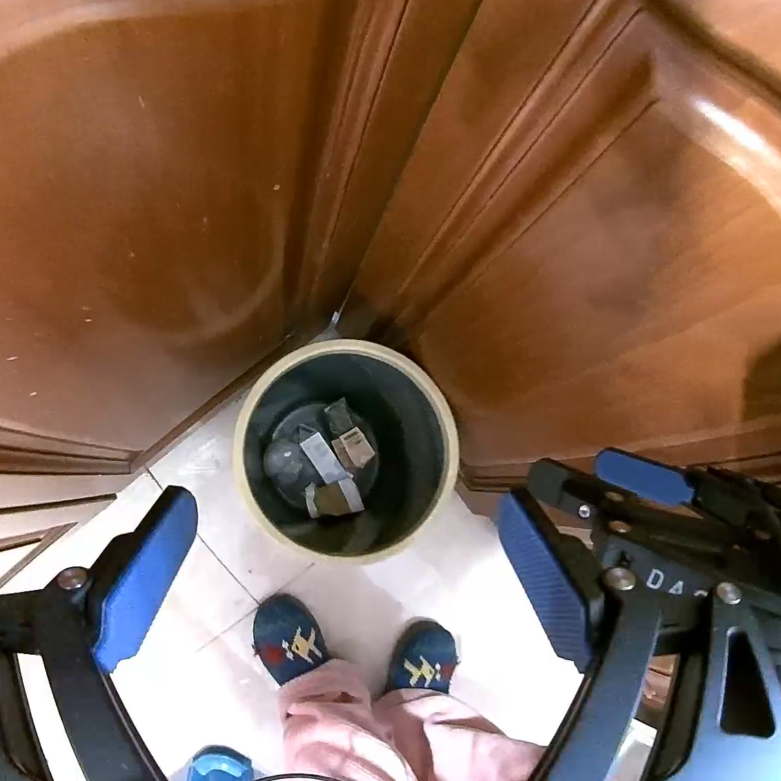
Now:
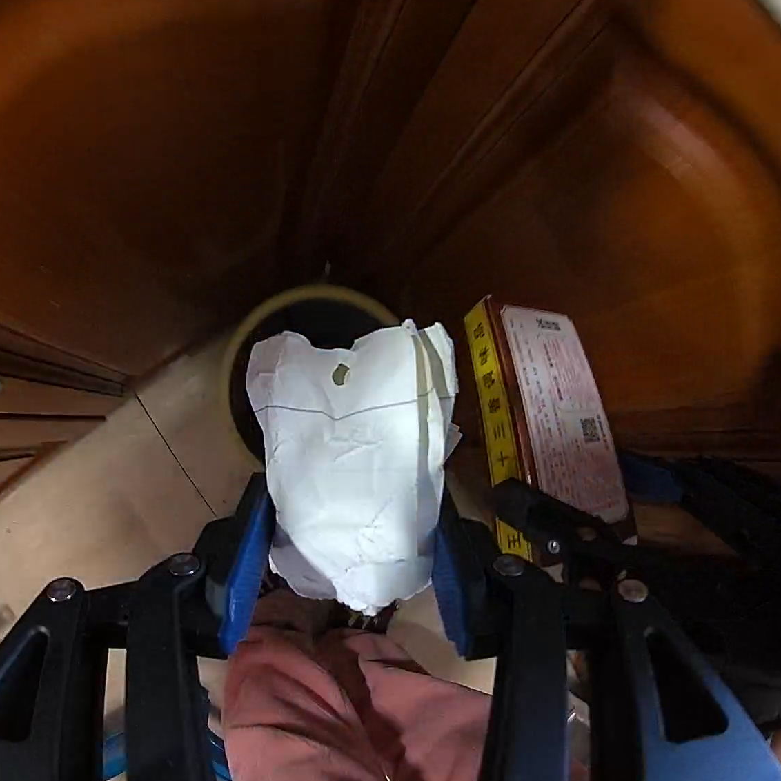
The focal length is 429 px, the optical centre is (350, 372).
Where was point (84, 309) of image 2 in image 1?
[69, 394]
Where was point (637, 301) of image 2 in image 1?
[694, 323]
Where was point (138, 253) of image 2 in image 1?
[122, 327]
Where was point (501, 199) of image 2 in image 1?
[529, 225]
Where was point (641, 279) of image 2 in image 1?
[698, 299]
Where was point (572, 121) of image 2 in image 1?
[610, 125]
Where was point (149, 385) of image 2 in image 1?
[159, 458]
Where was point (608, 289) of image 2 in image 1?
[660, 314]
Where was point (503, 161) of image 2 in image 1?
[529, 181]
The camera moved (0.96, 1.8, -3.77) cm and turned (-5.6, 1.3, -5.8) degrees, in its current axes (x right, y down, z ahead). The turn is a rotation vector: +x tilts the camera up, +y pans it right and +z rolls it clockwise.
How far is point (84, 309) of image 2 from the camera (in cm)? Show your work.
Match in image 1: (69, 394)
Lens distortion: too large to triangulate
Depth by eye ≈ 24.5 cm
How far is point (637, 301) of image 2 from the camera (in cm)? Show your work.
Match in image 1: (694, 323)
Lens distortion: too large to triangulate
Depth by eye ≈ 21.0 cm
